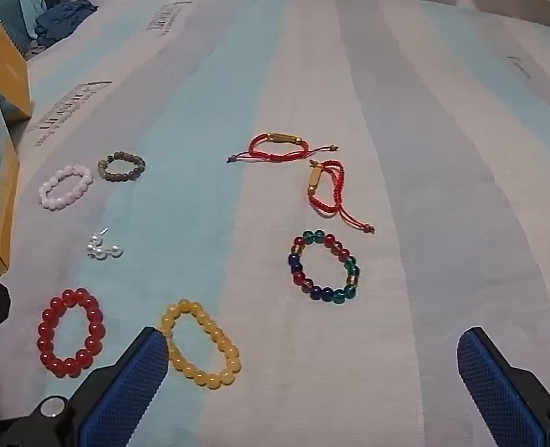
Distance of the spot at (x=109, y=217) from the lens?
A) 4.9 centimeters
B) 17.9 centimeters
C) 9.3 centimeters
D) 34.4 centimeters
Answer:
D
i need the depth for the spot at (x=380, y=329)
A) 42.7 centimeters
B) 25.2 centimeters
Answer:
B
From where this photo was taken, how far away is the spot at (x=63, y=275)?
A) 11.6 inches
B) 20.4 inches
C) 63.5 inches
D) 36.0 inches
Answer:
A
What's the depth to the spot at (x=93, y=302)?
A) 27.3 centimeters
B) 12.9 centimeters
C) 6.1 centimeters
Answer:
A
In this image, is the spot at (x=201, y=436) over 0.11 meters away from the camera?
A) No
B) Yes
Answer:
B
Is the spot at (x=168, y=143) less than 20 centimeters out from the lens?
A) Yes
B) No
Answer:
B
